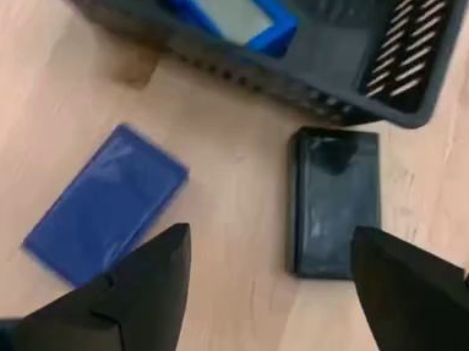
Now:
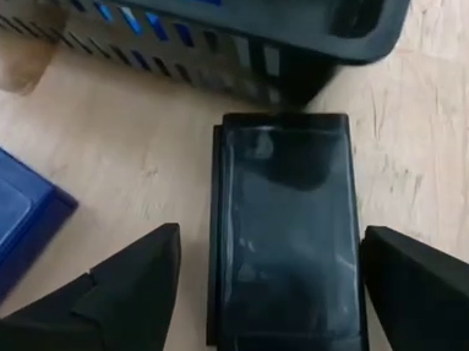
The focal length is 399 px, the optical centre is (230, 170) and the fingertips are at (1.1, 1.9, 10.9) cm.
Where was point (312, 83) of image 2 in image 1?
[365, 119]
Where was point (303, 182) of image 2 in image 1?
[348, 177]
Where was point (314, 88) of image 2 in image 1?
[365, 121]
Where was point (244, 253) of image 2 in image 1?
[313, 218]
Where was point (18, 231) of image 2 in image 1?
[166, 197]
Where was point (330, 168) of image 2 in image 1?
[367, 170]
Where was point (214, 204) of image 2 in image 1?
[291, 187]
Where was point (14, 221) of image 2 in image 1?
[163, 190]
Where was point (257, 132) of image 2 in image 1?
[323, 141]
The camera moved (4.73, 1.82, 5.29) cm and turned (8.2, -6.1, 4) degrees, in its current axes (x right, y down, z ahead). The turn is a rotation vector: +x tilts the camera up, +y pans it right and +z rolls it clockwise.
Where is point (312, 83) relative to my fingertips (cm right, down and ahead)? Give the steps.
In image 1: (365, 119)
Lens distortion: small
Without the rotation = (365, 119) rotated by (-8.2, 6.1, -4) degrees = (411, 164)
Shift in x = 411 - 312 = 99 px
Pixels from centre = 411 - 230 = 181 px
Depth = (focal length * move right - pixels from centre * move ahead) / shift = (399 * 4.73 - 181 * 5.29) / 99 = (1887.27 - 957.49) / 99 = 929.78 / 99 = 9.4 cm
Right of the camera = (x - centre x) * depth / focal length = (312 - 230) * 9.4 / 399 = 1.9 cm
Down from the camera = (y - centre y) * depth / focal length = (83 - 170) * 9.4 / 399 = -2.0 cm
From the fingertips = (right, down, depth) - fingertips = (1.9, -2.0, 9.4) - (1.1, 1.9, 10.9) = (0.8, -3.9, -1.5) cm
Is that point where the fingertips would close? no
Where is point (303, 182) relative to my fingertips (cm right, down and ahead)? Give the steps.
In image 1: (348, 177)
Lens distortion: small
Without the rotation = (348, 177) rotated by (-8.2, 6.1, -4) degrees = (400, 226)
Shift in x = 400 - 303 = 97 px
Pixels from centre = 400 - 230 = 170 px
Depth = (focal length * move right - pixels from centre * move ahead) / shift = (399 * 4.73 - 170 * 5.29) / 97 = (1887.27 - 899.3) / 97 = 987.97 / 97 = 10.2 cm
Right of the camera = (x - centre x) * depth / focal length = (303 - 230) * 10.2 / 399 = 1.9 cm
Down from the camera = (y - centre y) * depth / focal length = (182 - 170) * 10.2 / 399 = 0.3 cm
From the fingertips = (right, down, depth) - fingertips = (1.9, 0.3, 10.2) - (1.1, 1.9, 10.9) = (0.8, -1.6, -0.7) cm
Is that point where the fingertips would close? maybe
